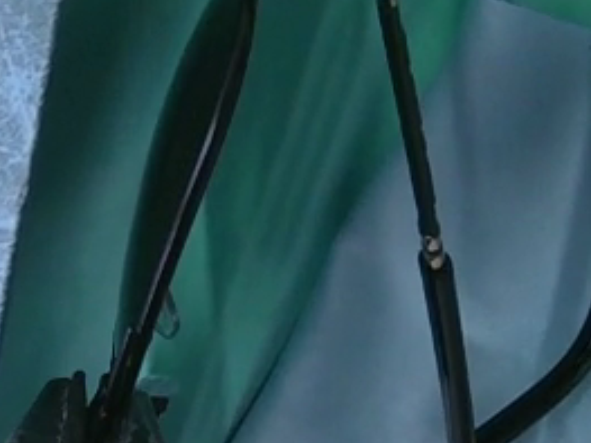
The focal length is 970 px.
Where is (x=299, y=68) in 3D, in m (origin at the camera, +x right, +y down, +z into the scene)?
(0.000, -0.023, 0.150)

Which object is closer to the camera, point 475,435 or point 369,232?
point 475,435

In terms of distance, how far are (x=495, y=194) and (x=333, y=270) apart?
0.04 metres

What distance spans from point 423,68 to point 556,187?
2.8 centimetres

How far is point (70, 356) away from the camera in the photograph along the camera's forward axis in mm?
139

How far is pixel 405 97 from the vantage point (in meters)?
0.14

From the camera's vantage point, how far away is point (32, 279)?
123mm

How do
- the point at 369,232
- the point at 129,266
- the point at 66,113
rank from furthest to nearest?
the point at 369,232
the point at 129,266
the point at 66,113

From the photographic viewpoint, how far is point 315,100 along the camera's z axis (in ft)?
0.51

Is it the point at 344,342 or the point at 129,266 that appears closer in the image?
the point at 129,266

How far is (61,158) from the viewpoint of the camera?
115mm

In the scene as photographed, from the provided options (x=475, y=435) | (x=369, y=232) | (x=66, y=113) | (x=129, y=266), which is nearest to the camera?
(x=66, y=113)

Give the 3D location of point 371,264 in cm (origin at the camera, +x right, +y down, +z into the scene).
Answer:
(1.3, 0.8, 17.9)

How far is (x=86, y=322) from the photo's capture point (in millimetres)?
138

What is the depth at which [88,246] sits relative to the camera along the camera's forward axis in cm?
12.9

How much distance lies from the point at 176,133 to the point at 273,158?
0.03 m

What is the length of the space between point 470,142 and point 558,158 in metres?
0.01

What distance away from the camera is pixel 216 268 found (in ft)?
0.53

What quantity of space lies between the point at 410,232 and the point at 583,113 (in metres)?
0.04

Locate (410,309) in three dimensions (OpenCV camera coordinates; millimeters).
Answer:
(20, 16, 178)

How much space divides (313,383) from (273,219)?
0.04 metres

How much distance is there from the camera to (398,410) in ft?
0.60
